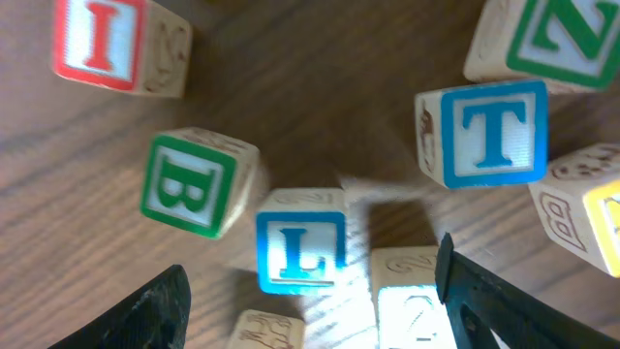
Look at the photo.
Q1. To fix the centring error on the green block at (190, 170), should the camera be rotated left or right?
(a) left (b) right
A1. a

Q2. If the wrist rolled 180 degrees so the camera is upside down, would the green block at (190, 170) show up to the left or right of the cube at (300, 216)?
(a) right (b) left
A2. a

